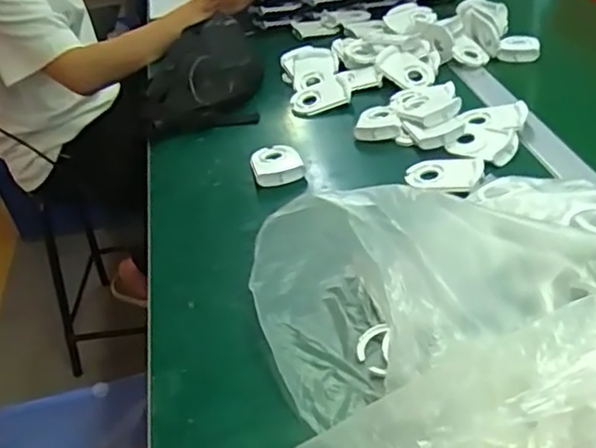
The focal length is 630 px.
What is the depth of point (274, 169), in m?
0.754
